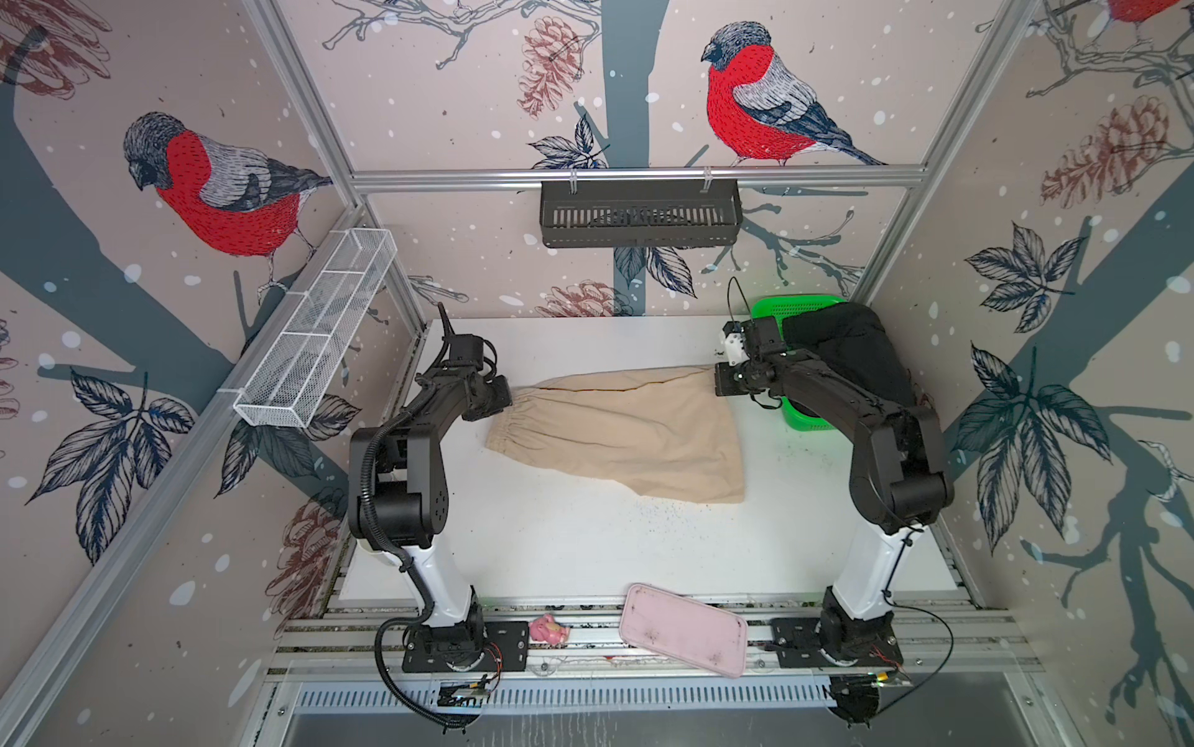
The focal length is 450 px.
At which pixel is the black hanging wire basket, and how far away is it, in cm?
(593, 213), 95.3 cm
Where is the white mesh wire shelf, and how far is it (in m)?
(288, 385), 0.711 m
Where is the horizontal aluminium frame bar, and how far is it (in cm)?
(555, 178), 93.7 cm
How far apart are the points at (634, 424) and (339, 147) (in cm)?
81.3
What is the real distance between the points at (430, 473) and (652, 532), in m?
0.51
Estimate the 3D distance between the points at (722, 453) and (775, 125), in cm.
66.4
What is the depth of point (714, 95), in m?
0.86
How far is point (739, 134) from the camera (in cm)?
90.9
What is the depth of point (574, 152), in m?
0.93
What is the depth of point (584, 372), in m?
1.08
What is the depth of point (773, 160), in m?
0.95
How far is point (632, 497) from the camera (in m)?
0.92
